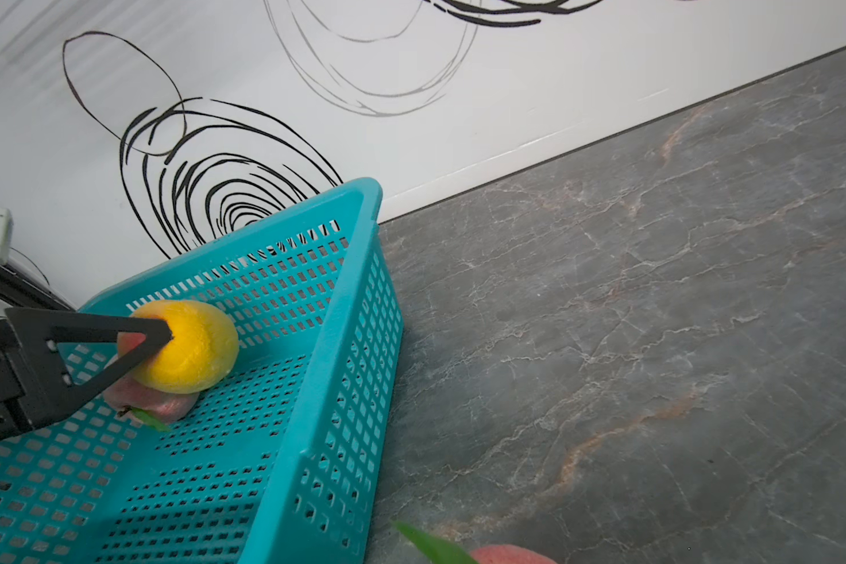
[request] Would pulling the green leaf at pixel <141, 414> to the right bring it closer to the centre of the photo?
[reply] yes
[request] Suppose the gripper grabbed at its current spot and missed the green leaf; from the camera's view, was the green leaf to the left or right of the miss?
[reply] left
[request] If an object sitting exactly at the photo's centre swapped places with the basket at pixel <99, 529>, which way would the basket at pixel <99, 529> move, left or right?
[reply] right
